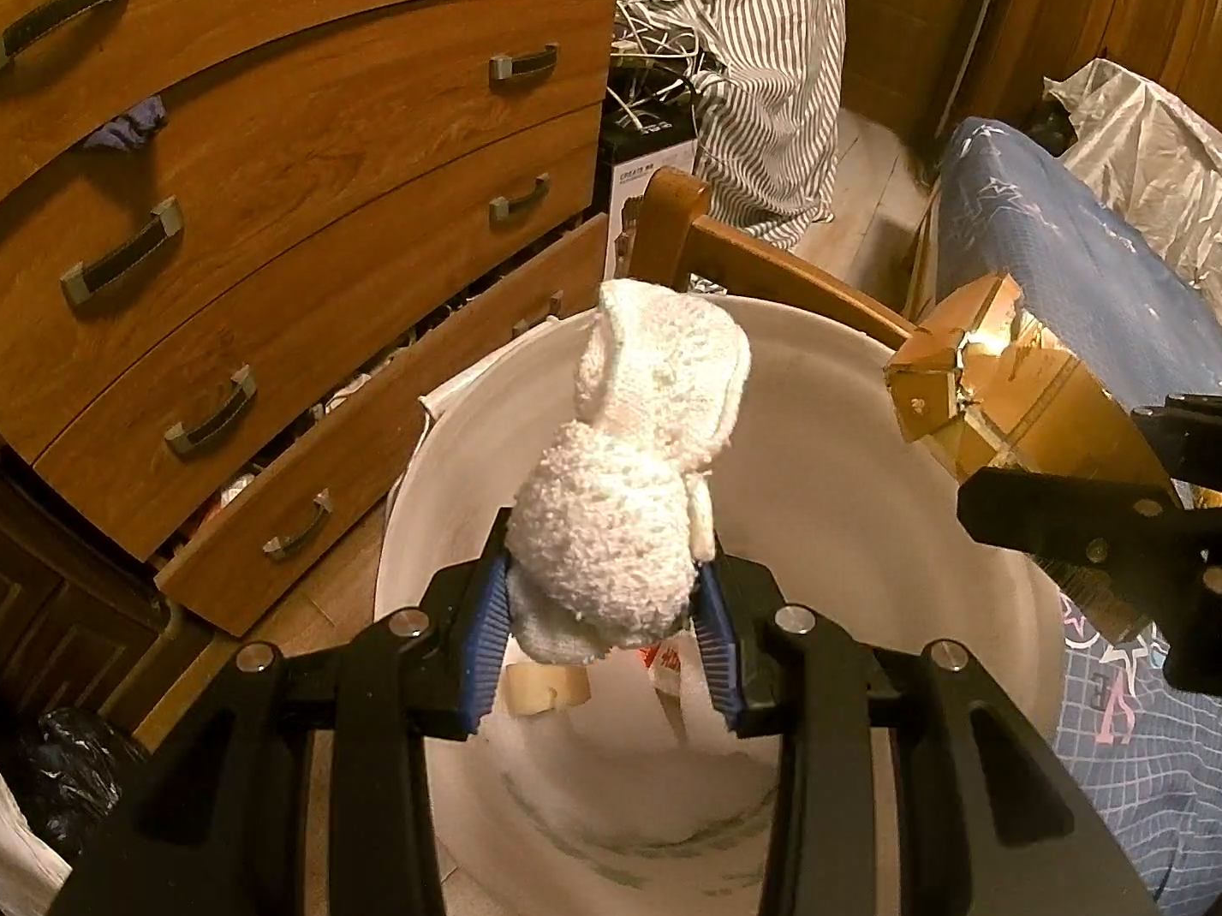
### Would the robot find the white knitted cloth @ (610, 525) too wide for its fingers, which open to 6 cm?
No

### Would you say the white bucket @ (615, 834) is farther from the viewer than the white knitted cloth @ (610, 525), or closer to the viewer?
Farther

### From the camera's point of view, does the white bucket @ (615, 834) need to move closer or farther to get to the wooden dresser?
Farther

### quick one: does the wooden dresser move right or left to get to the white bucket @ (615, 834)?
Right

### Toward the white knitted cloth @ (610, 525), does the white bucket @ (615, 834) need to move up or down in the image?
Up

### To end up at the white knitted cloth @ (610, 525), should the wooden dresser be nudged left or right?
Right

